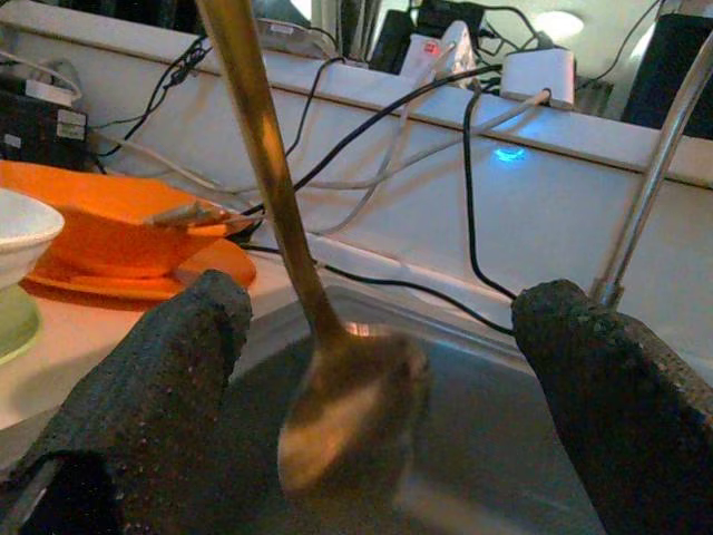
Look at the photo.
Input: hey which is further back, the point at (176,494) or the point at (358,81)
Output: That's the point at (358,81).
Input: In this picture, how far from the camera is the point at (653,394) (cm)?
Output: I'd say 6.5 centimeters.
Input: For my depth test, please say which of the point at (124,143) and the point at (184,271) is the farther object.
Output: That's the point at (124,143).
Input: The point at (358,81) is how far from the point at (176,494) (cm)?
Output: Just about 49.3 centimeters.
Input: The point at (518,221) is how far from the camera (cm)?
Output: Around 47.4 centimeters.
Input: Would you say the point at (429,270) sits under 22 centimeters away from the camera? Write 1 for yes and 0 for no.
Output: 0
